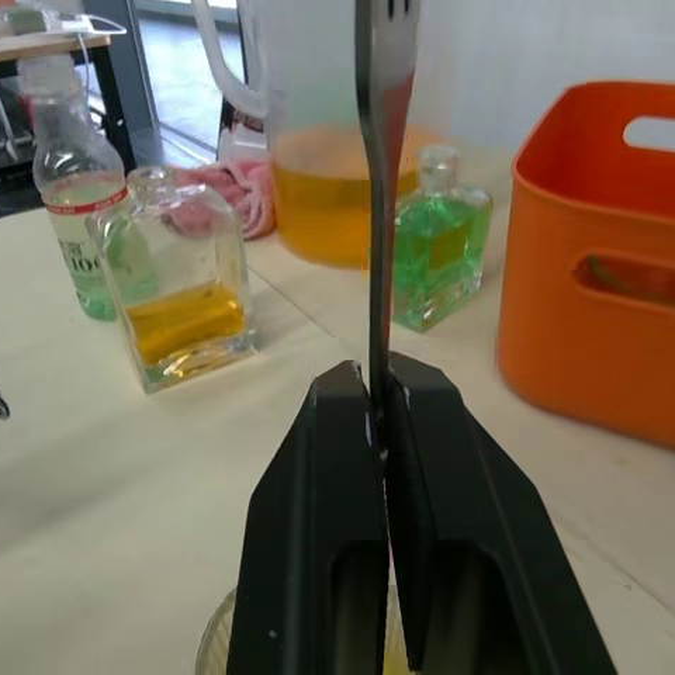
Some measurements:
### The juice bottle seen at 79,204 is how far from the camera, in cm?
40.7 centimetres

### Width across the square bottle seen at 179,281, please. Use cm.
8.9 centimetres

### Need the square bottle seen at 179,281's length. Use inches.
5.7 inches

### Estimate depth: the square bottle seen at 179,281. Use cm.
36.4 centimetres

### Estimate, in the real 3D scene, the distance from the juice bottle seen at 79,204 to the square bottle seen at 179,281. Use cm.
11.3 centimetres

